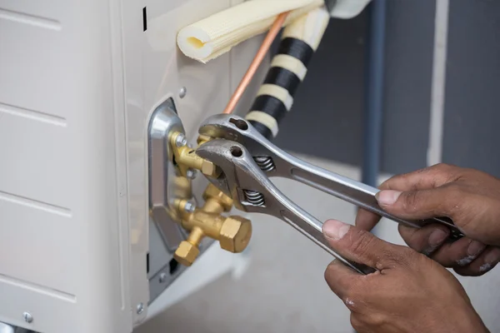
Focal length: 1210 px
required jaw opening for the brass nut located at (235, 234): 1 inch
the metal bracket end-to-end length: 6 inches
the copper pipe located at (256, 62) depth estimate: 42 inches
